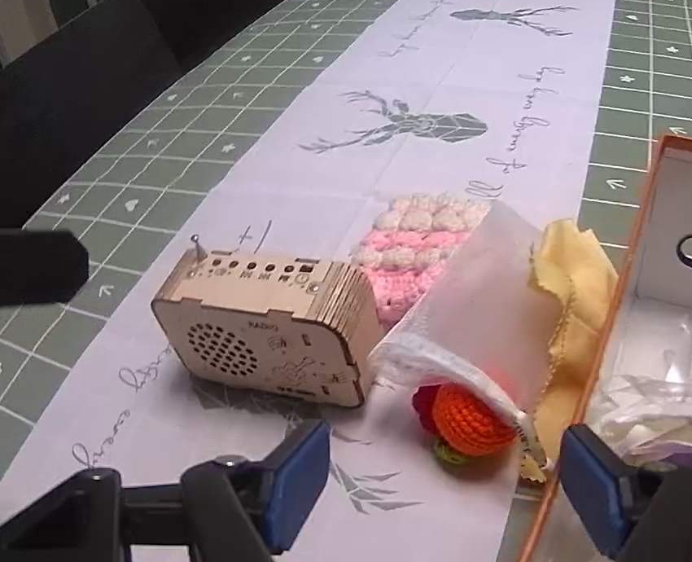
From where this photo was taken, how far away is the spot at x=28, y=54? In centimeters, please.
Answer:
58.6 cm from the camera.
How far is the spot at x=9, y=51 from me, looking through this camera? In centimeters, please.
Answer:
It's 173.7 cm away.
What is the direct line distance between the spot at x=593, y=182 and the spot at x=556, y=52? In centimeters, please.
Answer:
Somewhere around 24.4 cm.
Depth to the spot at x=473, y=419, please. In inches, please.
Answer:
The spot at x=473, y=419 sits about 10.4 in away.
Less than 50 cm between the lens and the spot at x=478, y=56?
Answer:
no
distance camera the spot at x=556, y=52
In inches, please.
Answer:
That's 23.6 in.
